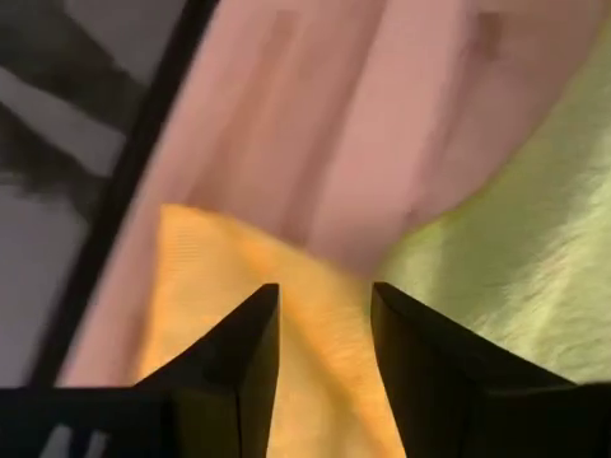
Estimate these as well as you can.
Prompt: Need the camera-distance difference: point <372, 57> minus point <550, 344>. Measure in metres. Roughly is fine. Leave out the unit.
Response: 0.04

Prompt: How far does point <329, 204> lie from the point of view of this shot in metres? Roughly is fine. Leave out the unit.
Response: 0.20

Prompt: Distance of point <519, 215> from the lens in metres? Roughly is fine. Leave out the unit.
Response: 0.18

